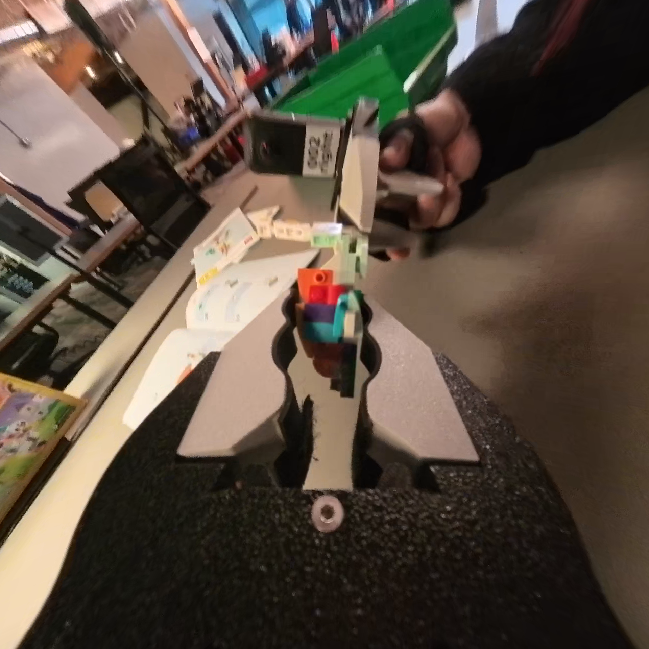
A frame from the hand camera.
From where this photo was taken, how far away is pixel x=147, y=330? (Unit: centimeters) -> 43.3 cm
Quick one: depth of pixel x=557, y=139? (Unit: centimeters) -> 23.0 cm
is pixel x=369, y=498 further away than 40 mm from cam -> yes
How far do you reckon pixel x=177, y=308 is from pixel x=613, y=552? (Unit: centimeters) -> 48.2 cm
